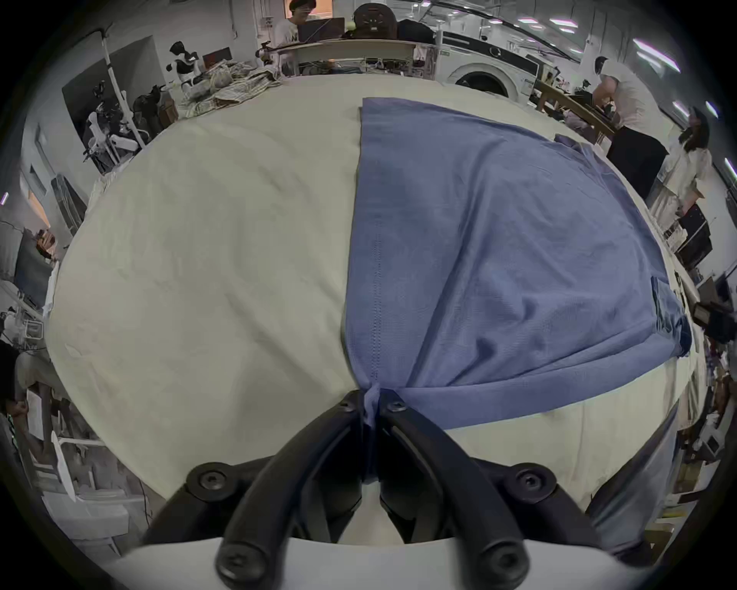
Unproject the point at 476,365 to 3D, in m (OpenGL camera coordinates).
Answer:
(0.073, -0.048, -0.133)

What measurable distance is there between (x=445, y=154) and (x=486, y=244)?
125 millimetres

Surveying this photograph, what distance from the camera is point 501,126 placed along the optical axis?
255 millimetres

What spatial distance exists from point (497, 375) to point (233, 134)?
17.77 inches

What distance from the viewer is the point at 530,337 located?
0.14 meters

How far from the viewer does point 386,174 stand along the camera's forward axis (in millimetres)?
187

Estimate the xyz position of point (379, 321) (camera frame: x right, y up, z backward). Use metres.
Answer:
(0.006, -0.017, -0.138)

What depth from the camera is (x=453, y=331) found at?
139mm

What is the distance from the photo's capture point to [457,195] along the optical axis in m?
0.17

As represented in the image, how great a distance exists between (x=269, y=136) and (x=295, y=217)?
0.607 feet

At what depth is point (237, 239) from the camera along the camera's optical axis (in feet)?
0.49

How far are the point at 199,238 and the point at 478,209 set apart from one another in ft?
0.81

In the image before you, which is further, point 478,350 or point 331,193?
point 331,193

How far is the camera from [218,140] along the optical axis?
0.781 feet

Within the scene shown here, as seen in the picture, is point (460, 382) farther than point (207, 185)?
No

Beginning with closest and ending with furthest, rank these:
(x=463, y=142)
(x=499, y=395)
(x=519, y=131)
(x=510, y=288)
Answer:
(x=499, y=395) < (x=510, y=288) < (x=463, y=142) < (x=519, y=131)

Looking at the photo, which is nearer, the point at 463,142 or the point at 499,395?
the point at 499,395

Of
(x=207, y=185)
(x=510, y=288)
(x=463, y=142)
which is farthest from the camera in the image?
(x=463, y=142)

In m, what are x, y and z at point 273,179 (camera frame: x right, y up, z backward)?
(-0.092, 0.112, -0.179)

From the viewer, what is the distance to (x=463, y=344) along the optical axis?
137 mm

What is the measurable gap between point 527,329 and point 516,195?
142 millimetres

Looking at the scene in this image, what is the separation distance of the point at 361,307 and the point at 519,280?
0.444 ft

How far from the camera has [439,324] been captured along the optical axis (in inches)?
5.50
